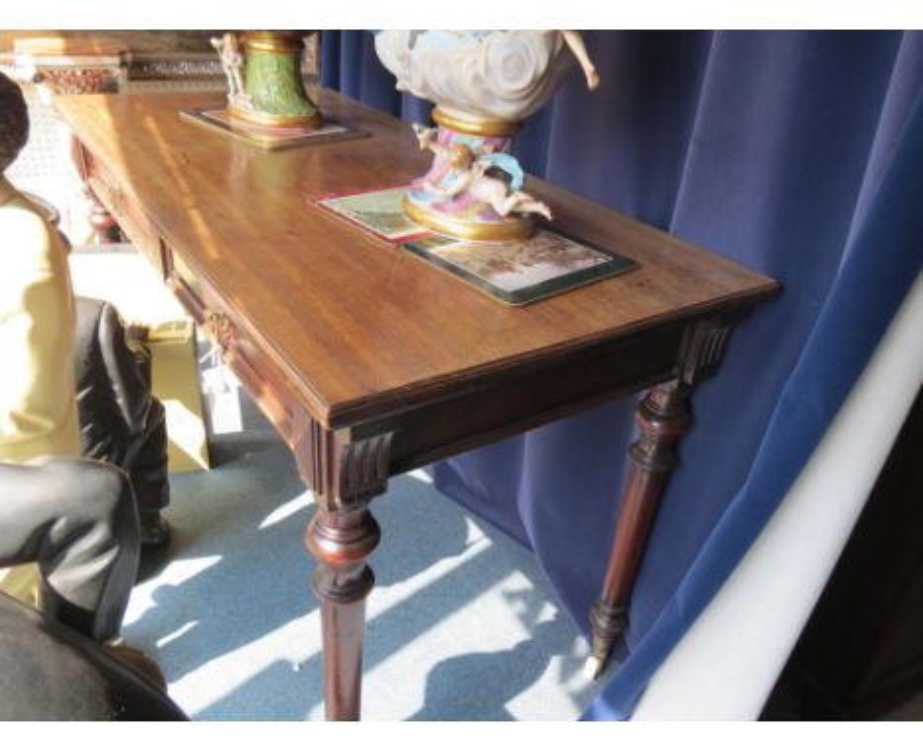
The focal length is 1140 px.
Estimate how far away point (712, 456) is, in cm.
207.1
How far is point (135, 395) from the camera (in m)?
2.399
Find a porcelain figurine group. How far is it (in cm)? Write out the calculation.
Position in the image: (480, 121)
Endpoints: (466, 237), (488, 32)
Apparent span = sqrt((488 - 466)^2 + (237 - 32)^2) = 206 px
Physical span: about 33.0 cm
Distance = focal length * physical span / apparent span = 1140 * 33.0 / 206 = 182.6 cm
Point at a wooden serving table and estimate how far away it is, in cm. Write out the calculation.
Position in the image: (401, 330)
Endpoints: (58, 105), (673, 460)
Apparent span = sqrt((673 - 58)^2 + (460 - 105)^2) = 710 px
Physical span: about 108.3 cm
Distance = focal length * physical span / apparent span = 1140 * 108.3 / 710 = 173.9 cm
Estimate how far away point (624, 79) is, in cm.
207.3
